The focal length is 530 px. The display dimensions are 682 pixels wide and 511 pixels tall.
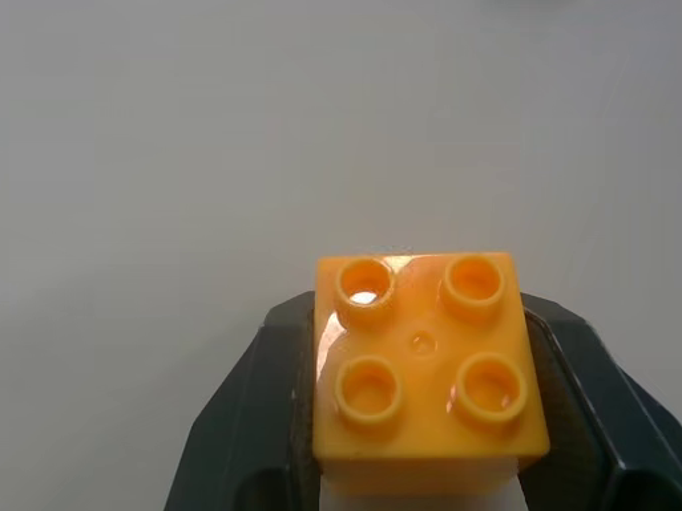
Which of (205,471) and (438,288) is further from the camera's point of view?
(438,288)

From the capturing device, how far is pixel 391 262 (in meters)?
0.086

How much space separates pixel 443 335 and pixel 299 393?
0.077 feet

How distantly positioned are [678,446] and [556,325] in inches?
0.90

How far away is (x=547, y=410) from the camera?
2.81 inches

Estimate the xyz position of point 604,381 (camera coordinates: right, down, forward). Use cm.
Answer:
(3.4, 1.6, 6.6)

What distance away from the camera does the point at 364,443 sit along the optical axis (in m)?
0.071

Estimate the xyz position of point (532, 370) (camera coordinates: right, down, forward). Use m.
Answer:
(0.028, 0.017, 0.075)

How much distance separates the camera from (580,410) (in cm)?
6.3

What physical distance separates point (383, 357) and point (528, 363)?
0.021 metres

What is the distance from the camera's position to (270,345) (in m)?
0.077

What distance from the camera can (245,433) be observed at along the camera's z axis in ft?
0.200

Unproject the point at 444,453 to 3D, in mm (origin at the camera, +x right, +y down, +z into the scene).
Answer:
(14, 27, 69)

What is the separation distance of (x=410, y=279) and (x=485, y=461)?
0.029 m

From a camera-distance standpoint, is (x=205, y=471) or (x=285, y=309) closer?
(x=205, y=471)

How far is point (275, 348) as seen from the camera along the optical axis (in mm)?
77

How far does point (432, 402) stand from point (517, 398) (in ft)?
0.039

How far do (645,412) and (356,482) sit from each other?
0.144 feet

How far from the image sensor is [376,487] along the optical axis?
8.6 cm

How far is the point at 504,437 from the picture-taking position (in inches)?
2.73
